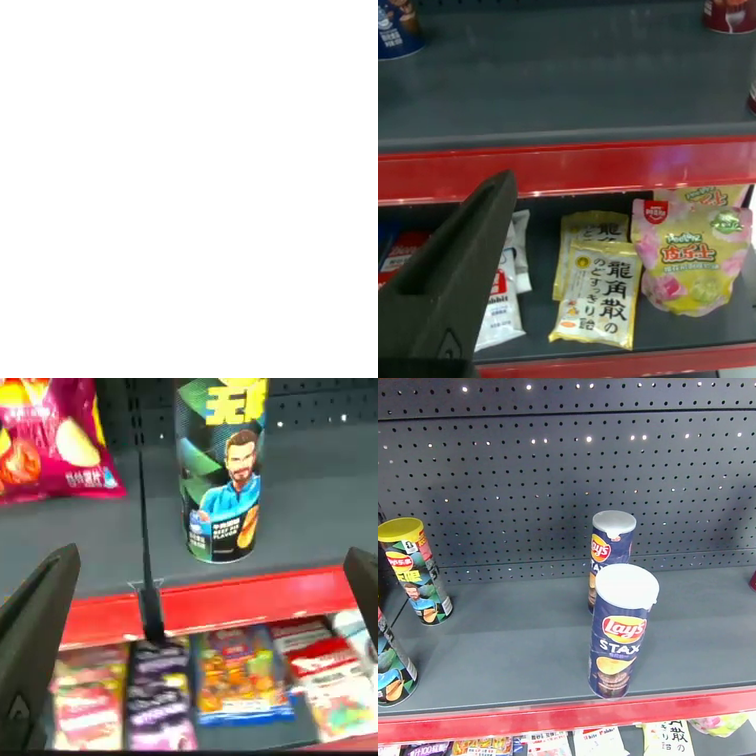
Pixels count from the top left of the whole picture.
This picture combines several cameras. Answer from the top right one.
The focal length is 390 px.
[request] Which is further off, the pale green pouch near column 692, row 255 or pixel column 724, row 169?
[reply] The pale green pouch near column 692, row 255.
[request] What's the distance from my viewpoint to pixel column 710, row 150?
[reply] It's about 29.7 centimeters away.
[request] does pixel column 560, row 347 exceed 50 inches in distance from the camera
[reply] no
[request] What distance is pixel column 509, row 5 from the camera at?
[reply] Estimated at 52.7 centimeters.
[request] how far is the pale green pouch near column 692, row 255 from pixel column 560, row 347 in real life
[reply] The distance is about 26.1 centimeters.
